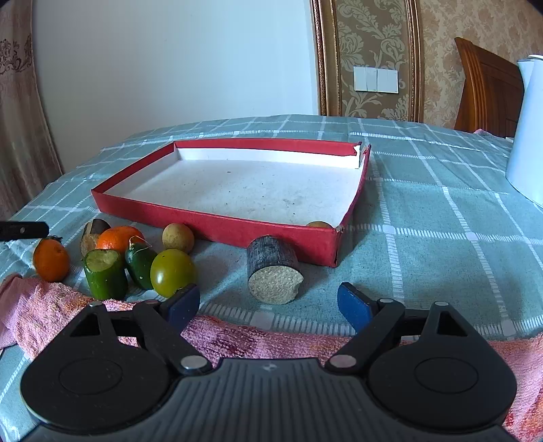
How far is the dark cut cylinder at pixel (x=273, y=272) from where the picture was taken in mm? A rough figure will do.
roughly 145 mm
How far is the tray at pixel (x=221, y=226) from where the picture was taken in mm? A rough figure will do.
roughly 195 mm
How far is the pink towel at pixel (x=238, y=333) from where the picture was taken in mm? A rough figure will do.
roughly 127 mm
How far is the green tomato at pixel (x=171, y=272) from where the picture was taken in mm? A rough figure will do.
roughly 156 mm
How far is point (x=214, y=401) from where the picture was taken in mm? A rough figure will do.
roughly 43 mm
How far is point (x=416, y=47) from where the picture was taken in mm? A rough figure will do.
roughly 630 mm
